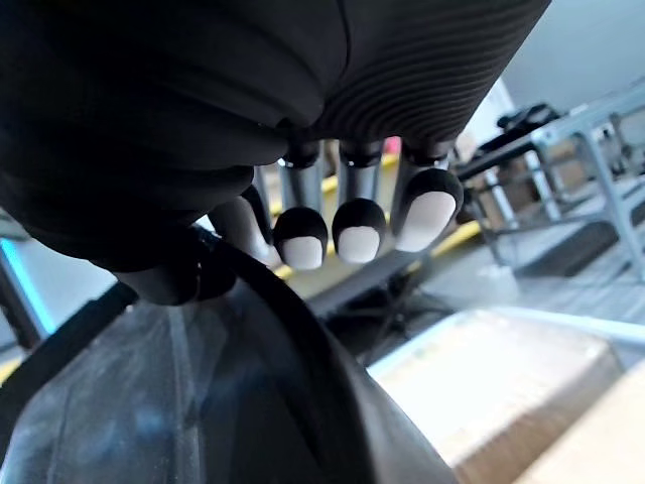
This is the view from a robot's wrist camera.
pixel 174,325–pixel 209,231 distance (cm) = 4.3
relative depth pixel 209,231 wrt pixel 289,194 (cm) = -2.3
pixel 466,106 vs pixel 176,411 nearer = pixel 466,106
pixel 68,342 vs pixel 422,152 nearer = pixel 422,152
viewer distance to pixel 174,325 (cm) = 11.8
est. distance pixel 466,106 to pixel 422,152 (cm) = 2.4
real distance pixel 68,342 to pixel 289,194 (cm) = 13.8
